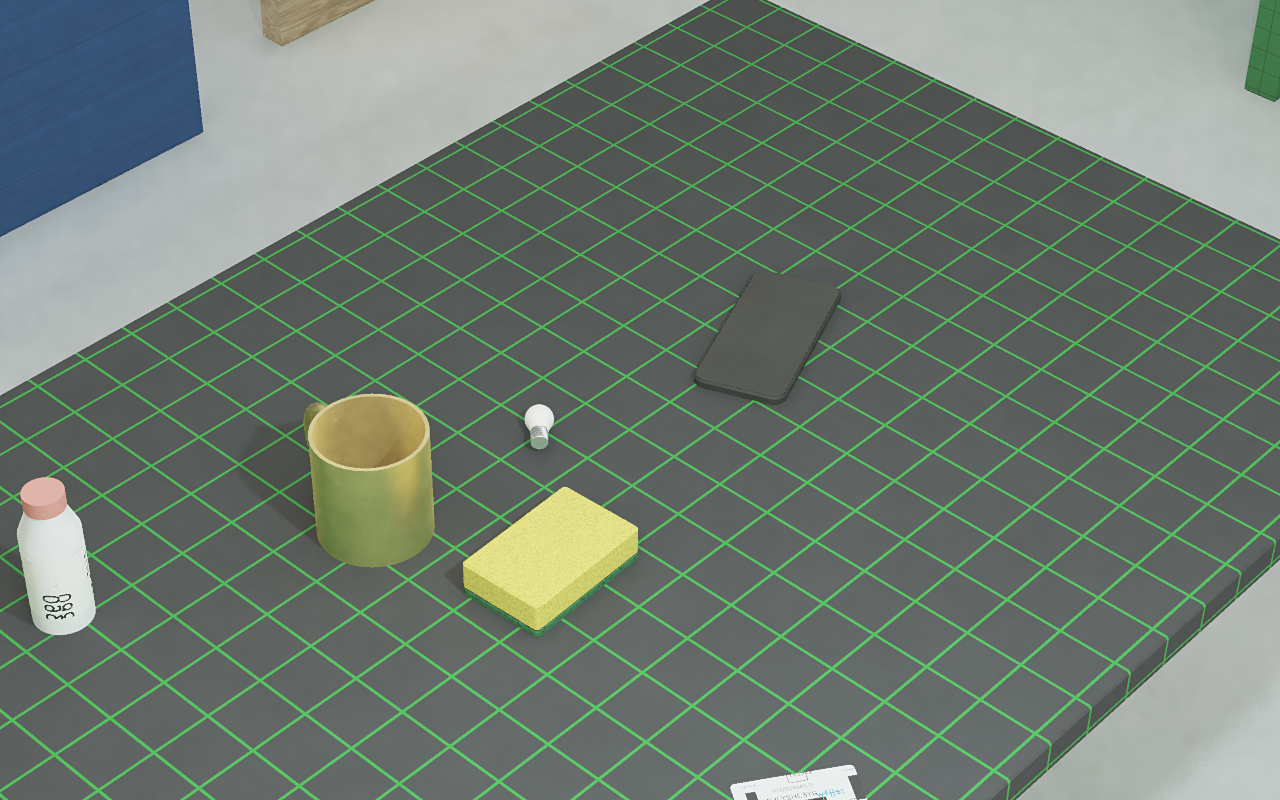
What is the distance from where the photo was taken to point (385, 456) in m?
1.971

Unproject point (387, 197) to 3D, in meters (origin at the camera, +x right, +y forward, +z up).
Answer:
(-0.219, 2.295, 0.176)

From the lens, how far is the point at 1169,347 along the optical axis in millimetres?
2139

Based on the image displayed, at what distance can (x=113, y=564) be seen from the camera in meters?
1.928

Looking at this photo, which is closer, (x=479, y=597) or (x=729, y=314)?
(x=479, y=597)

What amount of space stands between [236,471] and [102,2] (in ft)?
4.987

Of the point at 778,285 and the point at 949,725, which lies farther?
the point at 778,285

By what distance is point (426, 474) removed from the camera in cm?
191.0

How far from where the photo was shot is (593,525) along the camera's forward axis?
1.919m

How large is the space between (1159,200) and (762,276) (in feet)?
1.225

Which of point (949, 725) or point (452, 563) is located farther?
point (452, 563)

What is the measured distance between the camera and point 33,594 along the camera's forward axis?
6.076 feet

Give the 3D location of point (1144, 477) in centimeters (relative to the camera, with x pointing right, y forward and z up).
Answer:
(38.5, 201.3, -5.9)

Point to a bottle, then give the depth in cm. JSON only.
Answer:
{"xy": [54, 559], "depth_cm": 182.6}

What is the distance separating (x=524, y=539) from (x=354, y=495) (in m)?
0.127

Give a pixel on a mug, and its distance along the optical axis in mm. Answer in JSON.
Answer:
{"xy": [371, 499], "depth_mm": 1886}

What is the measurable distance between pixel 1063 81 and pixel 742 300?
5.548 ft

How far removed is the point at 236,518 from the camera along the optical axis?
1968mm

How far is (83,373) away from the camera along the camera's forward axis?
2.101 m
